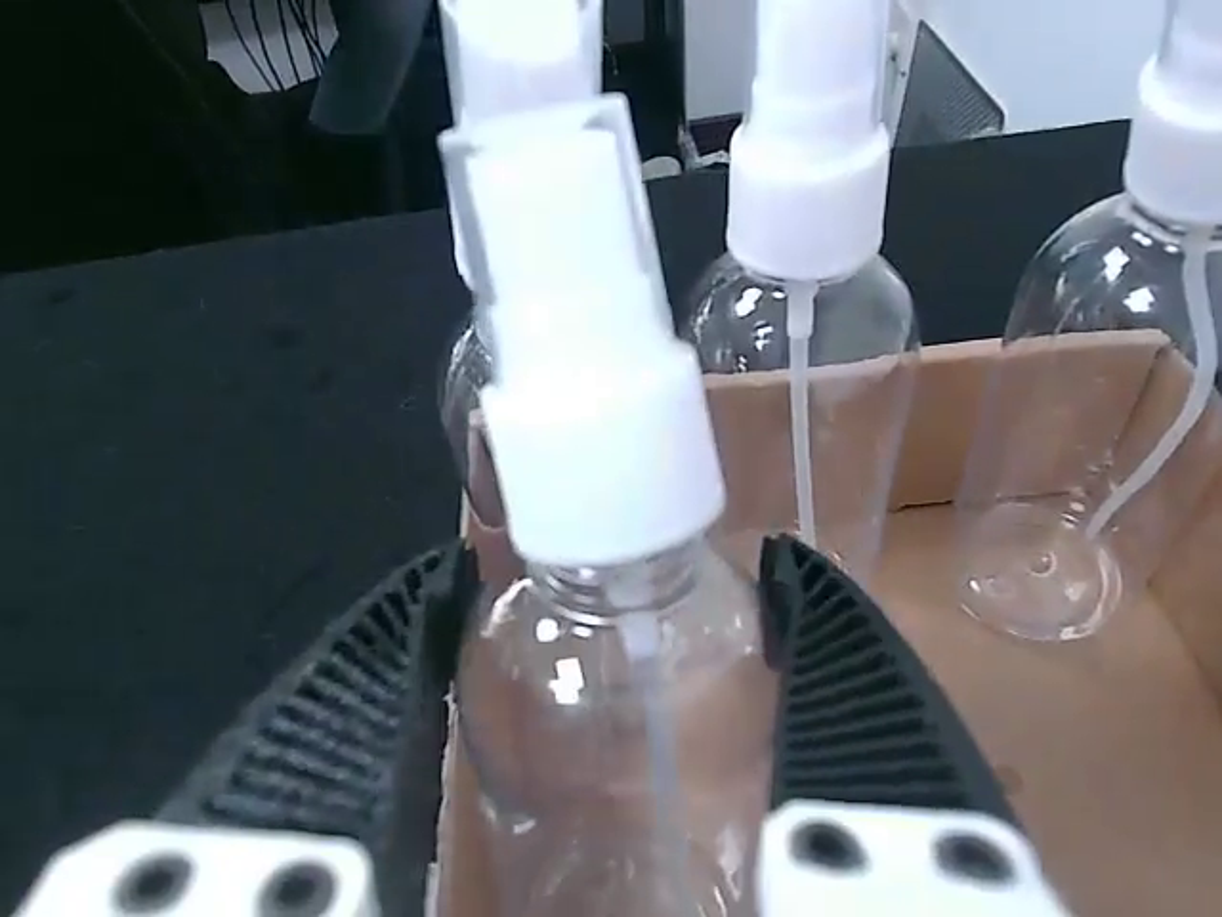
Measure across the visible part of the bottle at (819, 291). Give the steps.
Physical size ≈ 3.5 cm
Edges: (694, 291), (907, 291)
Size in pixels = 907 - 694 = 213 px
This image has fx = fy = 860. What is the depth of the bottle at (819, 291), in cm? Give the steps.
Depth = focal length · physical size / size in pixels = 860 · 3.5 / 213 = 14.1 cm
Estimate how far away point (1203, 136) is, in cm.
11.6
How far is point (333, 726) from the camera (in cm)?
9.0
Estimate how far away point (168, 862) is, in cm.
7.2
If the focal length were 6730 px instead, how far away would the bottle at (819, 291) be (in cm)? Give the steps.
Depth = focal length · physical size / size in pixels = 6730 · 3.5 / 213 = 110.6 cm
